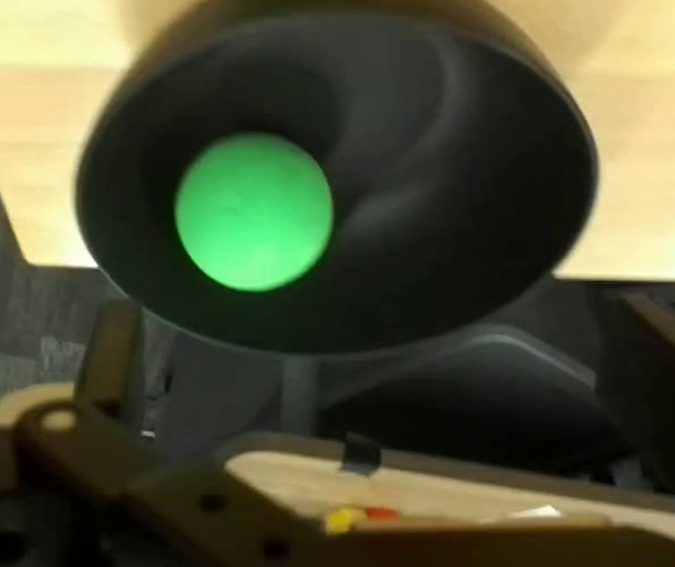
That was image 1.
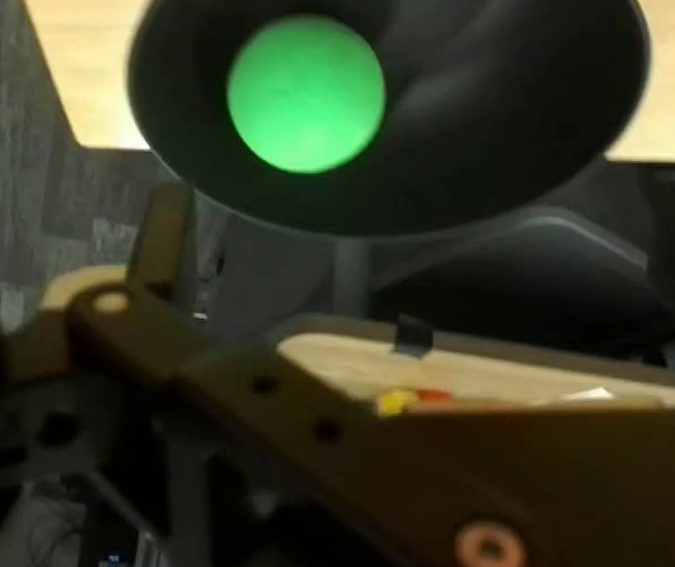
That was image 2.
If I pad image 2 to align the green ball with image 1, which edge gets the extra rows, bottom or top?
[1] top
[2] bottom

[1] top

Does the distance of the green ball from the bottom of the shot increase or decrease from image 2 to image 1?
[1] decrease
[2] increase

[1] decrease

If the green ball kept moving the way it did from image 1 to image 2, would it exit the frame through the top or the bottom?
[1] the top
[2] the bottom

[1] the top

